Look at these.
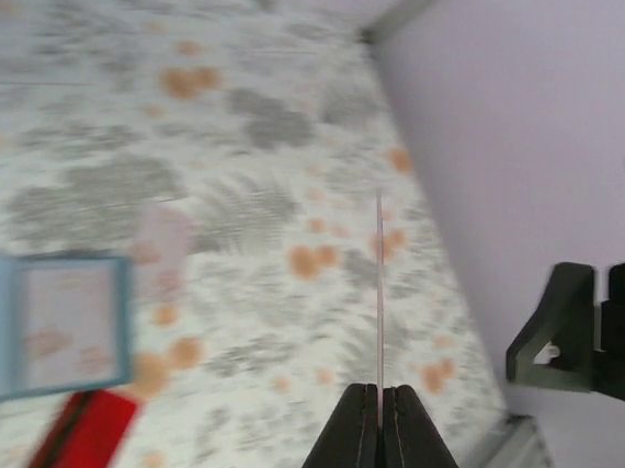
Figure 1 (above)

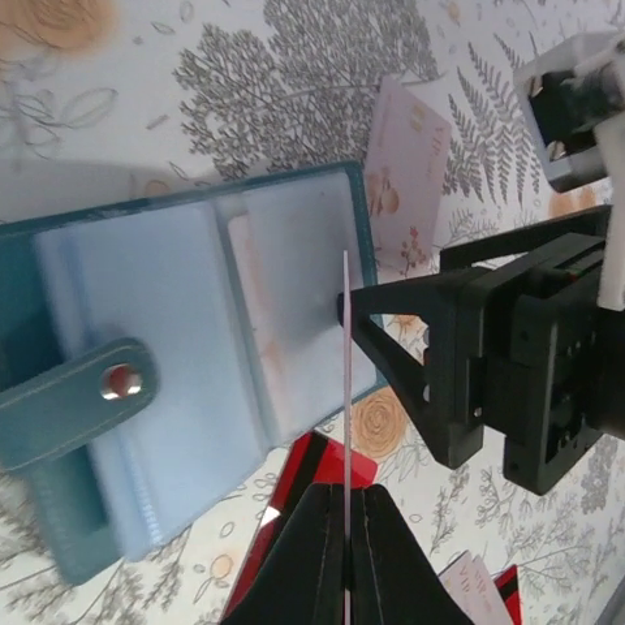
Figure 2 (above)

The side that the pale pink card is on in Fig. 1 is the left.
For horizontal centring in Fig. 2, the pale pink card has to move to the left.
